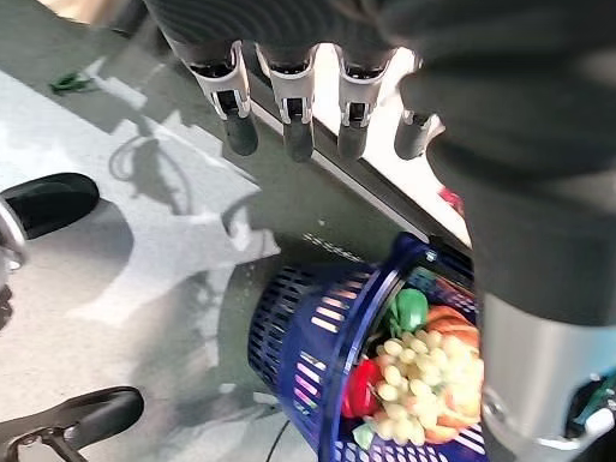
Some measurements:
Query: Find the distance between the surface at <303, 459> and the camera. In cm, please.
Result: 76.5 cm
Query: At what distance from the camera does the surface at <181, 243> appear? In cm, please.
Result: 62.1 cm
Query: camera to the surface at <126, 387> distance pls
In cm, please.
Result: 58.7 cm
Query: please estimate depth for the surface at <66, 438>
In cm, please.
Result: 49.7 cm
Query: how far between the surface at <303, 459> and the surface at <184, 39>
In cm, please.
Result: 84.7 cm
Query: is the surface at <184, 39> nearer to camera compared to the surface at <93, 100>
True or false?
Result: True
